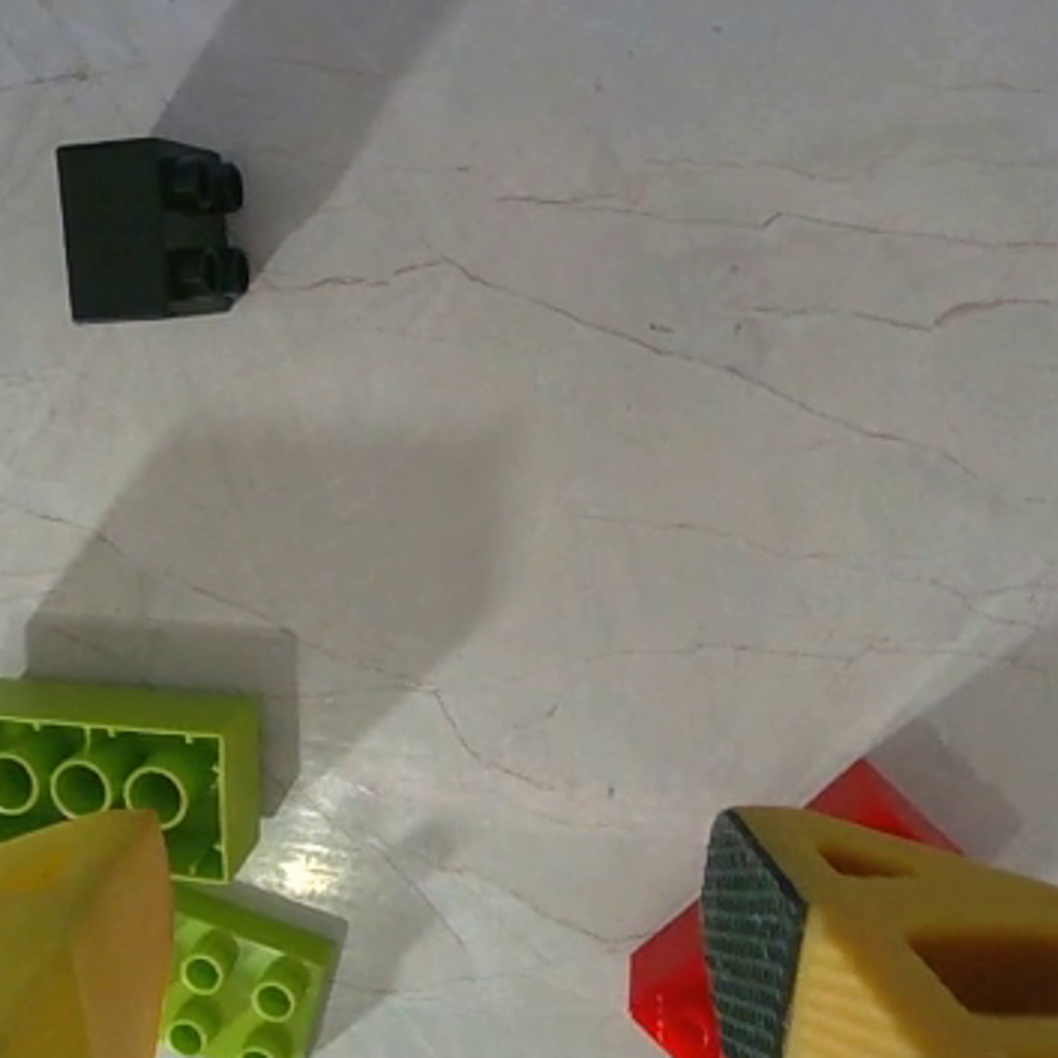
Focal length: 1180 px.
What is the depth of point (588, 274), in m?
0.222
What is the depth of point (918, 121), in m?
0.207
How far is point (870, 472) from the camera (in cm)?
21.6
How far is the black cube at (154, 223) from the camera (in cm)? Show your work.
Real span ≈ 3.1 cm
Edges: (147, 138), (163, 320)
Span in pixels = sqrt((163 - 147)^2 + (320 - 138)^2) = 183 px
Distance from the camera = focal length * real span / span in pixels = 1180 * 3.1 / 183 = 20.0 cm
